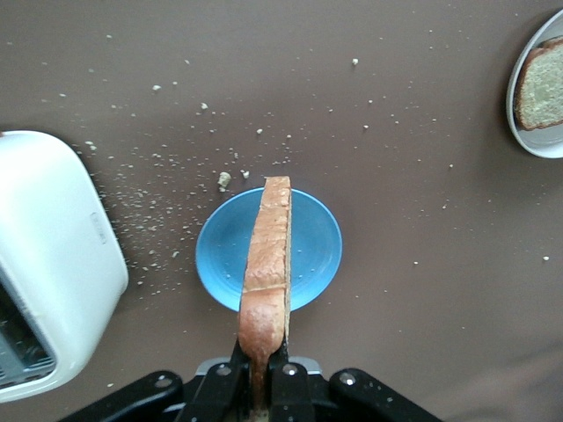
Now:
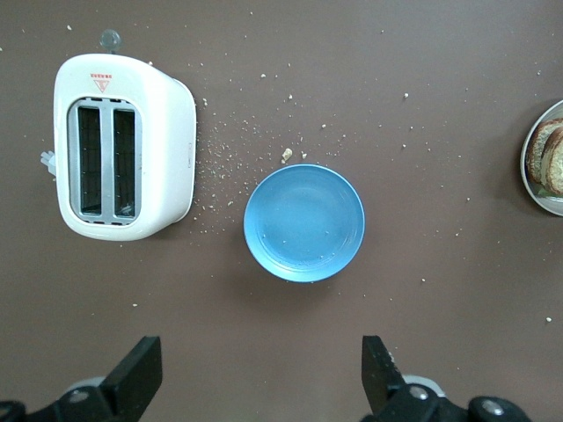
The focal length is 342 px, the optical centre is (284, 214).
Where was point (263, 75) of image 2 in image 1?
[156, 86]
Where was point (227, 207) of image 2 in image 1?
[174, 260]
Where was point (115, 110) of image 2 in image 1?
out of view
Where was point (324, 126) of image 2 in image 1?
[259, 131]
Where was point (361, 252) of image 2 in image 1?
[343, 257]
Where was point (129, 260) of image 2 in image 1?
hidden
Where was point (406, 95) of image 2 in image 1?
[355, 61]
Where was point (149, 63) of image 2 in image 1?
out of view
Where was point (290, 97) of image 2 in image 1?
[204, 106]
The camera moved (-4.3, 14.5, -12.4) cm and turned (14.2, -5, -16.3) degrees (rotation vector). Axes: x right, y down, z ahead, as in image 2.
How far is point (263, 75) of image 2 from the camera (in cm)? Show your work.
Same point in image 1: (156, 86)
Lens distortion: small
Corrected for the turn = (156, 86) rotated by (-14.2, 5, 16.3) degrees = (222, 154)
Shift in y = 154 − 75 = 79 px
Pixels from centre = 154 − 214 = -60 px
Depth = (focal length × move down − pixels from centre × move ahead) / shift = (342 × 14.5 − (-60) × (-12.4)) / 79 = (4959 − 744) / 79 = 4215 / 79 = 53.4 cm
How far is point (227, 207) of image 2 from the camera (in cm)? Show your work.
Same point in image 1: (174, 260)
Lens distortion: small
Corrected for the turn = (174, 260) rotated by (-14.2, 5, 16.3) degrees = (180, 317)
Shift in y = 317 − 207 = 110 px
Pixels from centre = 317 − 214 = 103 px
Depth = (focal length × move down − pixels from centre × move ahead) / shift = (342 × 14.5 − 103 × (-12.4)) / 110 = (4959 − (-1277.2)) / 110 = 6236.2 / 110 = 56.7 cm
